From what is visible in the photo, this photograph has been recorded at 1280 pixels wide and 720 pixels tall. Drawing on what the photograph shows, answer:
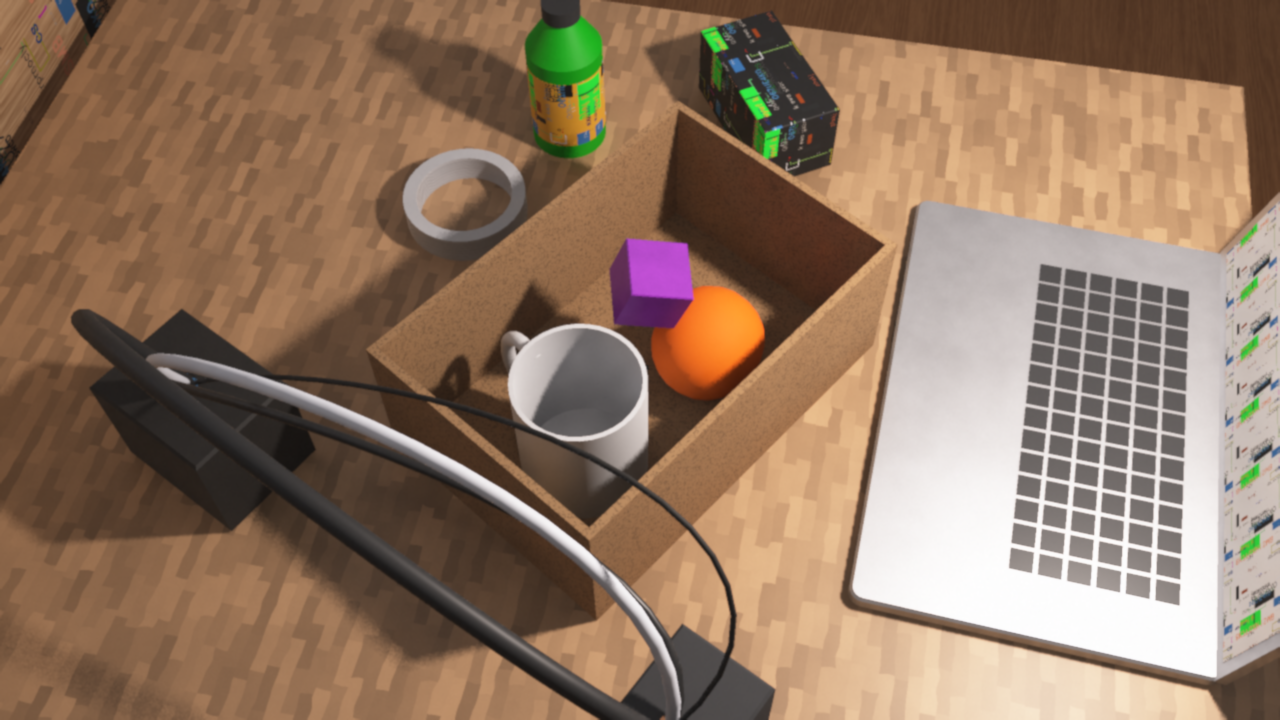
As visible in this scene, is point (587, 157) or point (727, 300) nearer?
point (727, 300)

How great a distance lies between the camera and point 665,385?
3.193ft

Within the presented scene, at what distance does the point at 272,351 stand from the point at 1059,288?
1.961 feet

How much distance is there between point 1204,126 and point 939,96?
0.222m

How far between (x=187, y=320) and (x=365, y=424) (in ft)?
1.136

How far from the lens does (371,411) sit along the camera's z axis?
0.966 m

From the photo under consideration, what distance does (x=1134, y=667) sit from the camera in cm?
85.0

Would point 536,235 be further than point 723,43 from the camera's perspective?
No

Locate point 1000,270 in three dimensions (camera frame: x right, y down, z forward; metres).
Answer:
(0.277, -0.069, 1.018)

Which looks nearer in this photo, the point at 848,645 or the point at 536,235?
the point at 848,645

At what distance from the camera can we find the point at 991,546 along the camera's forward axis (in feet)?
2.916

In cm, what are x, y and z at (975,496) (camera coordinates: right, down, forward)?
(23.1, 9.4, 91.0)

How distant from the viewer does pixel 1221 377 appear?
95.9 cm

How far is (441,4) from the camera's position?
3.965ft

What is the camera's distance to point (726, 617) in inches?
34.45

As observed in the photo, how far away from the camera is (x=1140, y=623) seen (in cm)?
85.8

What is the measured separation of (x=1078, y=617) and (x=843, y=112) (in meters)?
0.477
